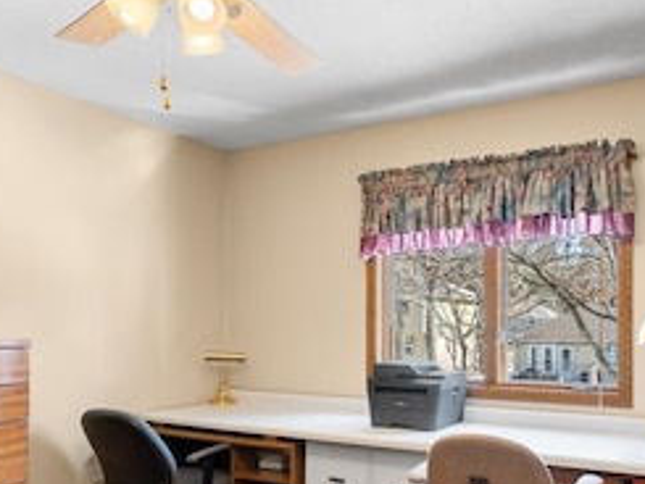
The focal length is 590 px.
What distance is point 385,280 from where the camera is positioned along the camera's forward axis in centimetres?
346

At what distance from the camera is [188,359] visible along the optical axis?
384 centimetres

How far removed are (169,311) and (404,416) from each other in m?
1.70

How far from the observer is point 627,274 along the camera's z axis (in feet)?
8.36

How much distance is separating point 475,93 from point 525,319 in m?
1.17

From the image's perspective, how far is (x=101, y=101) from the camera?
3509 millimetres

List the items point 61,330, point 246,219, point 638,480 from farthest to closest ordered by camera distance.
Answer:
point 246,219 → point 61,330 → point 638,480

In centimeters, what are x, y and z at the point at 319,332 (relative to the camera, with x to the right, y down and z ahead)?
(2, 59, 361)

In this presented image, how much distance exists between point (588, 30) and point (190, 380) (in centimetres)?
295

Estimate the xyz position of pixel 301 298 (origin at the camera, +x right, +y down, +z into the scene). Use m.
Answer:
(-0.09, 0.39, 3.73)

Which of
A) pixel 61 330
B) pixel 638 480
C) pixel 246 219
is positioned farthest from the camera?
pixel 246 219

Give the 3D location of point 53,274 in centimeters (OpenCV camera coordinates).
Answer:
(-130, 22, 327)

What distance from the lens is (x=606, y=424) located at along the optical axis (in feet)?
8.03

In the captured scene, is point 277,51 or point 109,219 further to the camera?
point 109,219

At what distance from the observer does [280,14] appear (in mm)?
2442

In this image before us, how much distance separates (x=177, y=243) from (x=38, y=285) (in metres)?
0.87

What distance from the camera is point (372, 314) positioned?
3.42 meters

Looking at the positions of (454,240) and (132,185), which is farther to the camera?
(132,185)

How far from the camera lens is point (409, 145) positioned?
341 centimetres

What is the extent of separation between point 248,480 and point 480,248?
175 centimetres

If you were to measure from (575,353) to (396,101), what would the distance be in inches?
62.9

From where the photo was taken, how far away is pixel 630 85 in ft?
8.83
